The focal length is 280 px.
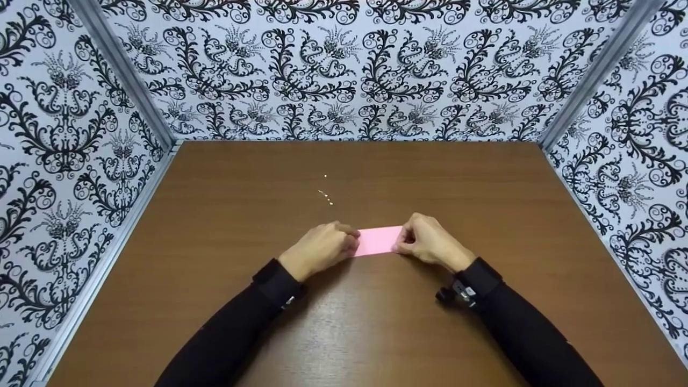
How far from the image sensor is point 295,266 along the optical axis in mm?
488

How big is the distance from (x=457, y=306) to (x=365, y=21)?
626mm

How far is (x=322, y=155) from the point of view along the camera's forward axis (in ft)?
2.814

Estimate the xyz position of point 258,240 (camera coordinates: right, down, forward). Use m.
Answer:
(-0.212, 0.125, 0.707)

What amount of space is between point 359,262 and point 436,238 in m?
0.172

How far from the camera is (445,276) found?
58.4 centimetres

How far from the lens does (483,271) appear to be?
48.6cm

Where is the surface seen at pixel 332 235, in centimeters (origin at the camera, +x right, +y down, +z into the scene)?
(-2.0, 8.5, 53.6)

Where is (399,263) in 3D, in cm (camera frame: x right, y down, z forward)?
(12.3, 15.5, 60.5)

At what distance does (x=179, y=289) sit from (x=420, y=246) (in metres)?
0.583

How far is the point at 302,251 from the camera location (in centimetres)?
50.4

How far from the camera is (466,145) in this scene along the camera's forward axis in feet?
2.924

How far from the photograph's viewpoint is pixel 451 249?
0.521 m

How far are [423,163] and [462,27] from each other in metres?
0.351

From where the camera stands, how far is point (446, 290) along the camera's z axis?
54.0cm

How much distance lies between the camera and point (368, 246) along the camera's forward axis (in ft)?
2.083

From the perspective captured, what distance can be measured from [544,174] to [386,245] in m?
0.511

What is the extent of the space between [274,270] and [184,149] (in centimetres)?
57.2
